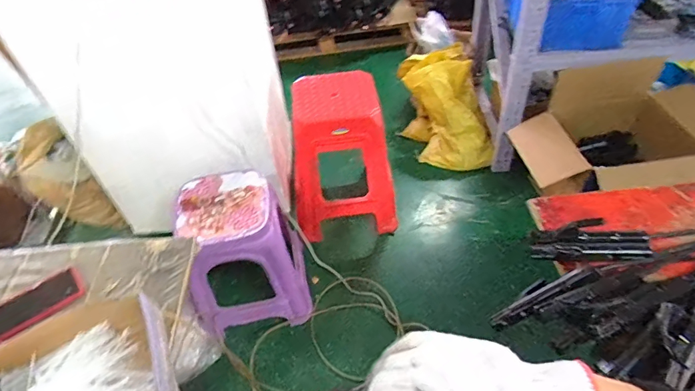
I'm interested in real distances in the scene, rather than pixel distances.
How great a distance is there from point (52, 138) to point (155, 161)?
0.670 metres

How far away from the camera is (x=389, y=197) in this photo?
1787 millimetres

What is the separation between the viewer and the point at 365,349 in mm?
1515

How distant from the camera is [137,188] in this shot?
1.571 m

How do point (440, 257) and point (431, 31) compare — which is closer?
point (440, 257)

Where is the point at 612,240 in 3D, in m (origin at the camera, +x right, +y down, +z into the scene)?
(0.471, 0.080, 0.791)

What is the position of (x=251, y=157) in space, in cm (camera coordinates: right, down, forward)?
(-31.7, -12.5, 147.6)

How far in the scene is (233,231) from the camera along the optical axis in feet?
4.268

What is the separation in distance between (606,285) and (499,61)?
1.367 m

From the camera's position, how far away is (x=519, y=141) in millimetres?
1783

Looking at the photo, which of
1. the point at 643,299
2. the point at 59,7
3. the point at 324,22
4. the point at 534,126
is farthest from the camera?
the point at 324,22

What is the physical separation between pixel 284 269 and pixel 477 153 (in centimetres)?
119.1

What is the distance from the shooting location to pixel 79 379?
0.624 meters

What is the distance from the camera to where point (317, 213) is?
5.751 feet

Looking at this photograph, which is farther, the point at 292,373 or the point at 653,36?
the point at 653,36

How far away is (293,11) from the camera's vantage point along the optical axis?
2.703m

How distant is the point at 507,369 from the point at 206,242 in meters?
1.126

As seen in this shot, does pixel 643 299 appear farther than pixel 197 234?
No

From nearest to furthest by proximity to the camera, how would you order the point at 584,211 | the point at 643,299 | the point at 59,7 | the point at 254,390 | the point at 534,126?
1. the point at 643,299
2. the point at 584,211
3. the point at 59,7
4. the point at 254,390
5. the point at 534,126

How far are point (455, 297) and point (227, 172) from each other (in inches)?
42.56

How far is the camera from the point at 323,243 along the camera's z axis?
178.9cm

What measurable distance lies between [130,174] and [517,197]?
1.637m

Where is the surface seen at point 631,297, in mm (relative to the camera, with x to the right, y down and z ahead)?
(442, 158, 691)
